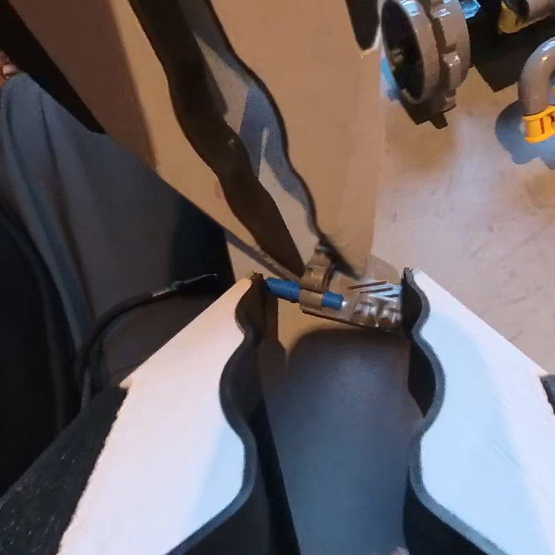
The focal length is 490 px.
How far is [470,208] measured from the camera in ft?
0.506

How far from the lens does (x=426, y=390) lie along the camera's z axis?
99mm

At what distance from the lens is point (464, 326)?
106 mm

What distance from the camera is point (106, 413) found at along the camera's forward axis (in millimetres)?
89

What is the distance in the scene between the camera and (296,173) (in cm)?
11.7

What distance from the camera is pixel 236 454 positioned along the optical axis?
3.05 inches
